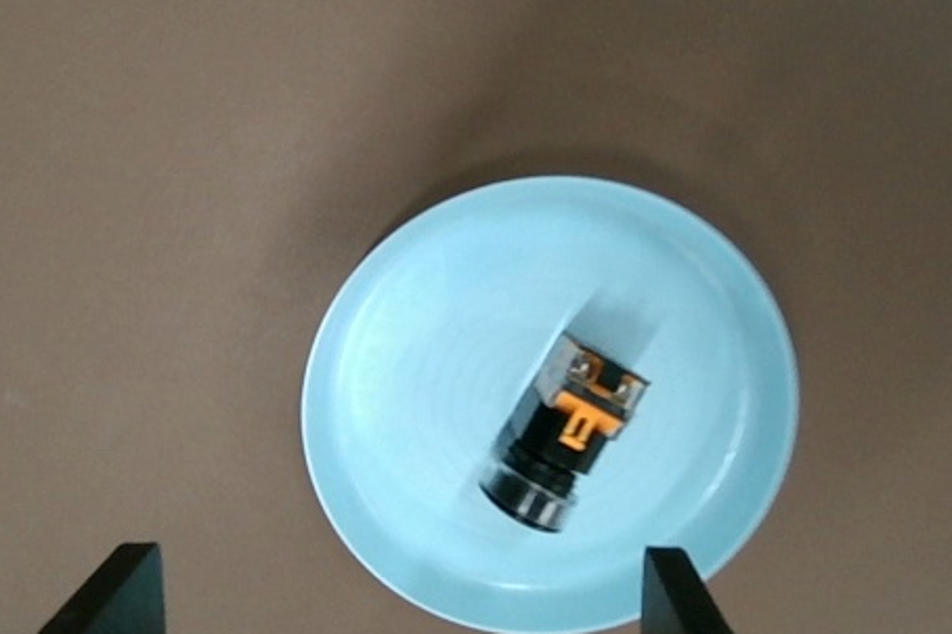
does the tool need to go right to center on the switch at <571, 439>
yes
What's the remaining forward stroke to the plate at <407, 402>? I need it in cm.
15.0
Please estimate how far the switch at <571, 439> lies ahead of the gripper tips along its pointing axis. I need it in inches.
4.7
